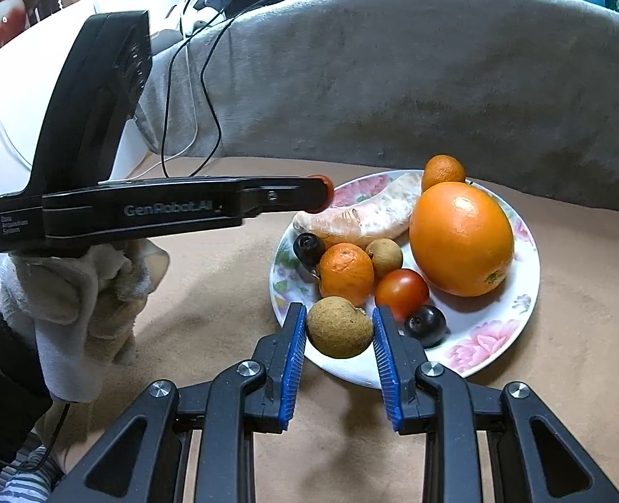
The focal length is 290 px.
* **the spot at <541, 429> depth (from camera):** 4.5 cm.
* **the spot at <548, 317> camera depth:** 13.9 cm.
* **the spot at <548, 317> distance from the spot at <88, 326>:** 26.6 cm.
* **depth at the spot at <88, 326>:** 11.5 cm.
